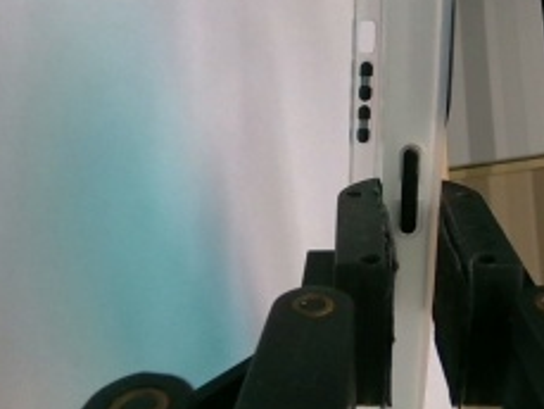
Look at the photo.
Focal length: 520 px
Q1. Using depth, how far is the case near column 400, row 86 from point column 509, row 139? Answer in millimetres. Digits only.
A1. 1424

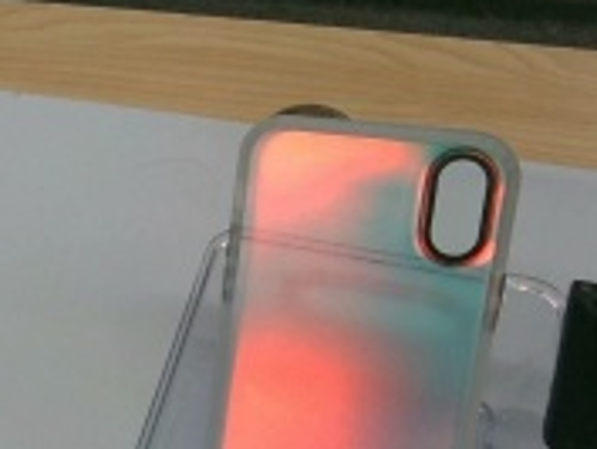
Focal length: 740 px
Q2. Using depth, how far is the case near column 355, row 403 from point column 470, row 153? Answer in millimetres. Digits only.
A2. 74

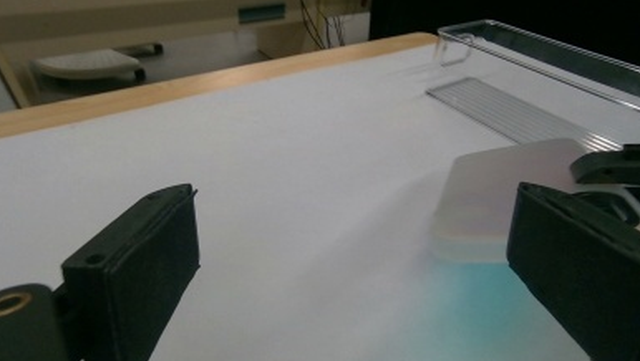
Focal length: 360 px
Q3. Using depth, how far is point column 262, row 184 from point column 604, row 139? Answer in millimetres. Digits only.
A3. 345

